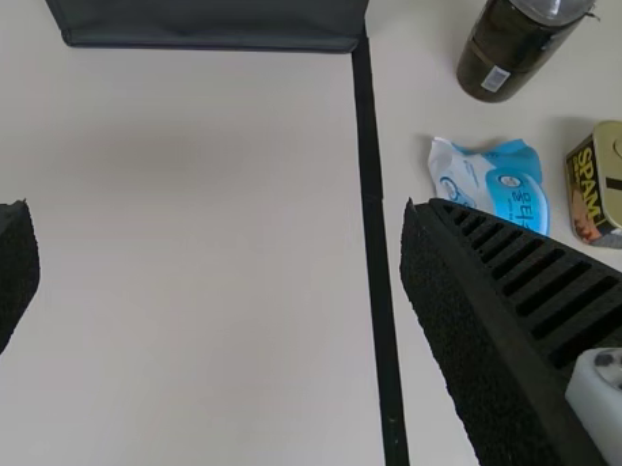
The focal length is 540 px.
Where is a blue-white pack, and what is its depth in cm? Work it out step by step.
Position in the image: (496, 181)
Edges: (434, 185), (540, 187)
Apparent span = √((540 - 434)² + (187 - 185)²) = 106 px
Actual span ≈ 8.2 cm
Distance = focal length × actual span / apparent span = 540 × 8.2 / 106 = 41.8 cm
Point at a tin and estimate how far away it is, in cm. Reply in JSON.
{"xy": [619, 201], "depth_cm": 42.1}
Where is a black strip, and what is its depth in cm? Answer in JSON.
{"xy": [367, 120], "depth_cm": 50.3}
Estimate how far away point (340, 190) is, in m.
0.473
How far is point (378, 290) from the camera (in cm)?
43.6
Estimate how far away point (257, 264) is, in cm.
44.4
